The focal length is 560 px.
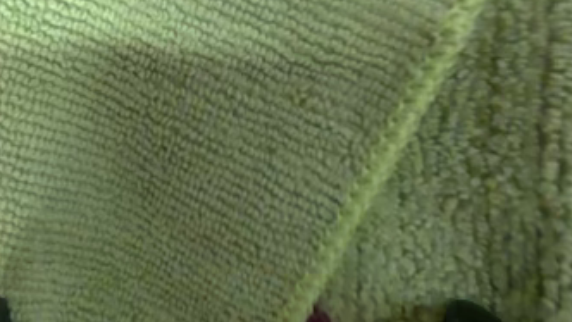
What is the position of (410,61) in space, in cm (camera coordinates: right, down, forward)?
(1.9, -1.5, 8.8)

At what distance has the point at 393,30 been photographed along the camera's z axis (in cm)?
8.7

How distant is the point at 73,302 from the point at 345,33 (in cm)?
6.3

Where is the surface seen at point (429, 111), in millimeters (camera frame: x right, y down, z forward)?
(23, -8, 92)

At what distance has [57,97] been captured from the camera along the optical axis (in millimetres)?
88

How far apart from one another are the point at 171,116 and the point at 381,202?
0.120ft

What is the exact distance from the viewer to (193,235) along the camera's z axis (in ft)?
0.298

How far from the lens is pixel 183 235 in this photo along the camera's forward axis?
91mm

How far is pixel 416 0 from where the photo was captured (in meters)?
0.087

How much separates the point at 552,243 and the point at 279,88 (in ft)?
0.154

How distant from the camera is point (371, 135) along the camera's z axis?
8.9 cm

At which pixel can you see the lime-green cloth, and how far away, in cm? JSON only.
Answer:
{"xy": [190, 88], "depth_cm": 8.8}

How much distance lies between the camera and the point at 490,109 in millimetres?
92

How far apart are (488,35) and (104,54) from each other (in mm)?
61

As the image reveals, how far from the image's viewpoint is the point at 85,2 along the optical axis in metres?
0.086
